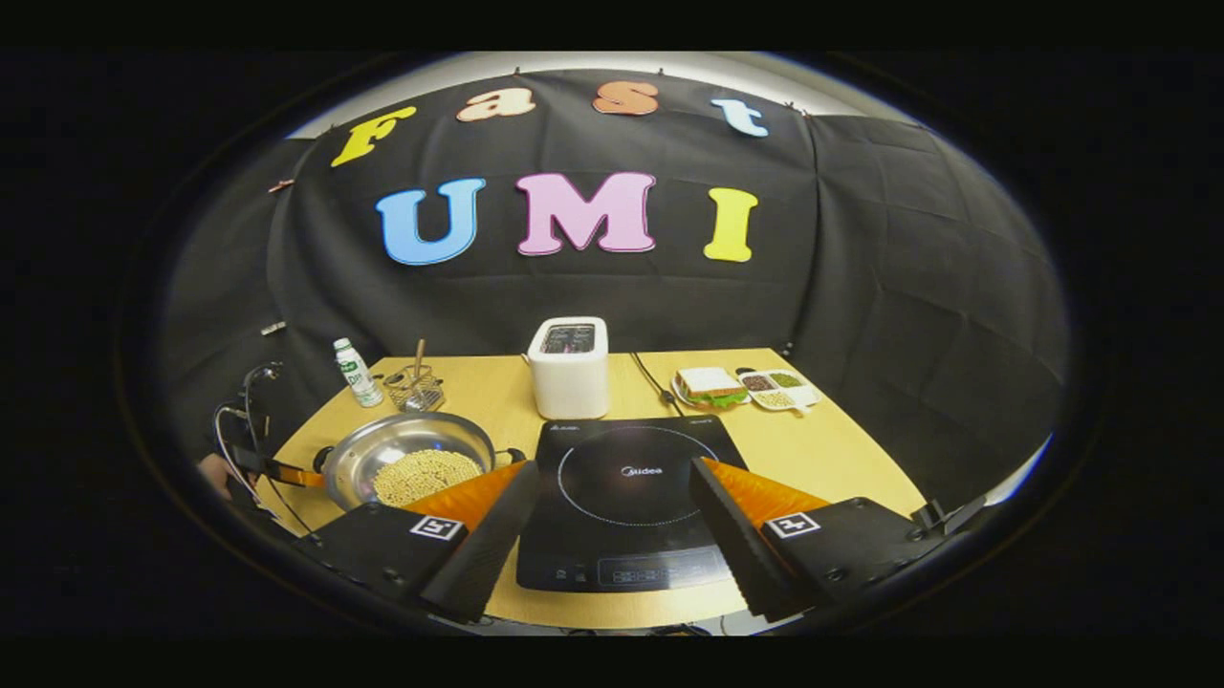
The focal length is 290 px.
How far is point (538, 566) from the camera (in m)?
0.194
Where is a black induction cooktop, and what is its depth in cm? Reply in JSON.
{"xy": [614, 538], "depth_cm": 23.2}
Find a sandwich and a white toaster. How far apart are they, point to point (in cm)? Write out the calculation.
Sandwich: pixel (711, 390), depth ≈ 49.2 cm
White toaster: pixel (567, 352), depth ≈ 42.6 cm
Offset in the image plane ≈ 25.3 cm
Depth offset = 49.2 − 42.6 = 6.6 cm
Straight-line distance = √(offset in the image plane² + depth offset²) = √(25.3² + 6.6²) = 26.1 cm
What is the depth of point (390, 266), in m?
0.597
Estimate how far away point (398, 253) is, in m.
0.586
